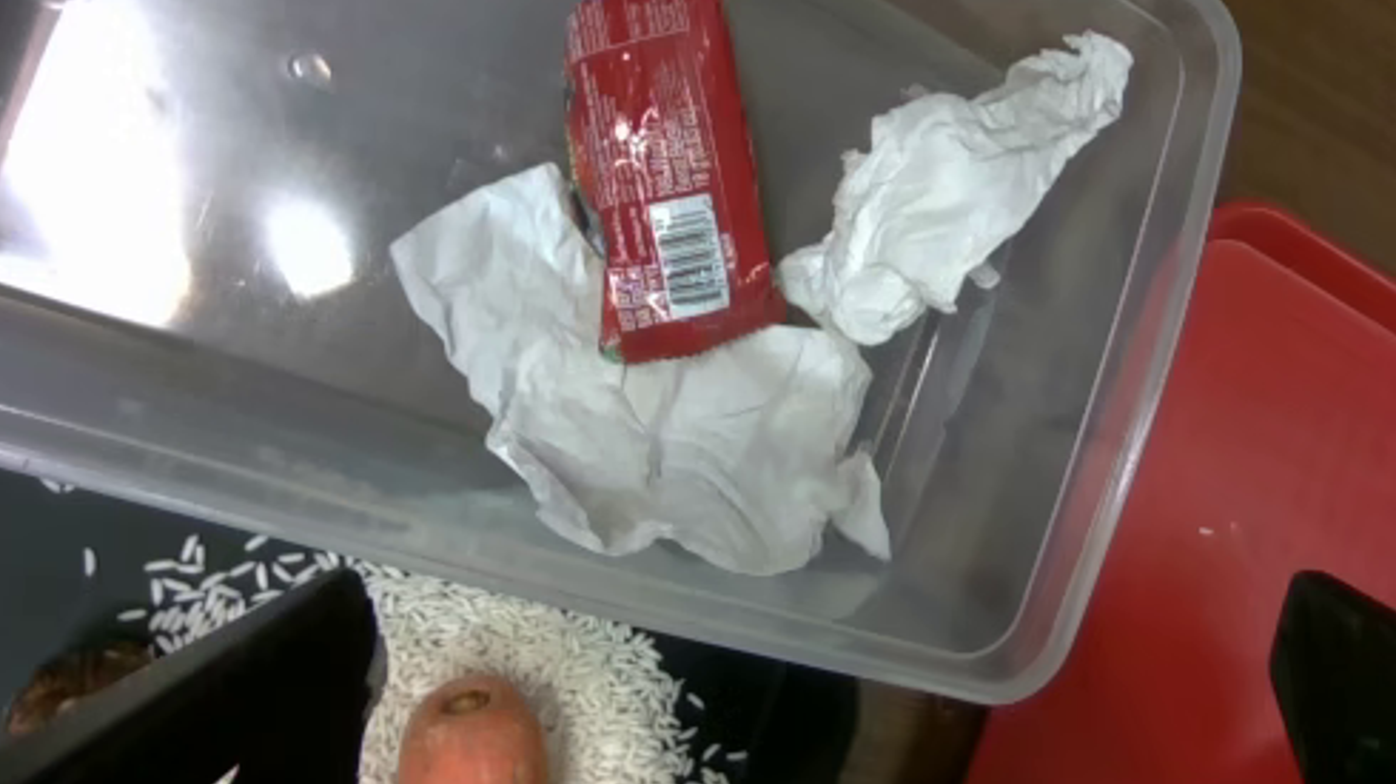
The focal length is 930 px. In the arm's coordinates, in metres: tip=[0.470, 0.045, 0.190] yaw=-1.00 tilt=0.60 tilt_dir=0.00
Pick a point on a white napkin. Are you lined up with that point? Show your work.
White napkin: at (682, 449)
Going straight down, the gripper lands at: (621, 436)
Gap right in the picture ≈ 0.018 m
Gap up in the picture ≈ -0.005 m
Picture right, in the arm's axes = (cos(yaw), sin(yaw)) = (cos(-1.00), sin(-1.00)) = (0.540, -0.841)
Picture up, in the arm's axes = (-sin(yaw), cos(yaw)) = (0.841, 0.540)
Move = gap right · picture right + gap up · picture up = 0.018 · (0.540, -0.841) + (-0.005) · (0.841, 0.540) = (0.006, -0.018) m
Goal = tip + move = (0.470, 0.045) + (0.006, -0.018) = (0.476, 0.027) m
Length of the move = √(0.006² + (-0.018)²) = 0.019 m
Lined up (within 0.02 m)? 0.019 < 0.02, so yes
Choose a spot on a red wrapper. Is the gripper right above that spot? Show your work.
Red wrapper: at (656, 132)
Going straight down, the gripper lands at: (621, 436)
Gap right in the picture ≈ 0.008 m
Gap up in the picture ≈ 0.081 m
Picture right, in the arm's axes = (cos(yaw), sin(yaw)) = (cos(-1.00), sin(-1.00)) = (0.540, -0.841)
Picture up, in the arm's axes = (-sin(yaw), cos(yaw)) = (0.841, 0.540)
Move = gap right · picture right + gap up · picture up = 0.008 · (0.540, -0.841) + 0.081 · (0.841, 0.540) = (0.072, 0.037) m
Goal = tip + move = (0.470, 0.045) + (0.072, 0.037) = (0.542, 0.082) m
Length of the move = √(0.072² + 0.037²) = 0.081 m
Lined up (within 0.02 m)? 0.081 ≥ 0.02, so no
